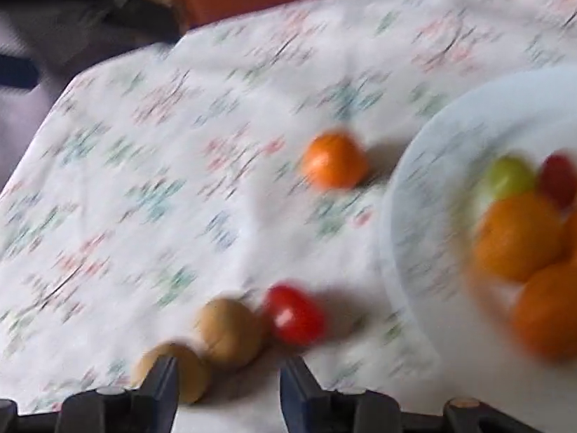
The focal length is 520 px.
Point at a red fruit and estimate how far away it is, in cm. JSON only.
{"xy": [560, 180], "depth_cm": 17.7}
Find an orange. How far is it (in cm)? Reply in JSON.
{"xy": [564, 310], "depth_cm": 13.7}
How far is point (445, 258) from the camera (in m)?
0.190
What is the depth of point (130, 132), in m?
0.360
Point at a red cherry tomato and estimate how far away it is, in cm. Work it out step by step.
Position in the image: (295, 316)
Edges: (267, 291), (317, 341)
Size in the image = √((317 − 267)² + (341 − 291)²) = 71 px
Real size ≈ 2.9 cm
Depth = focal length × real size / size in the image = 520 × 2.9 / 71 = 21.2 cm
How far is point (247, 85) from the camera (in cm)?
33.6
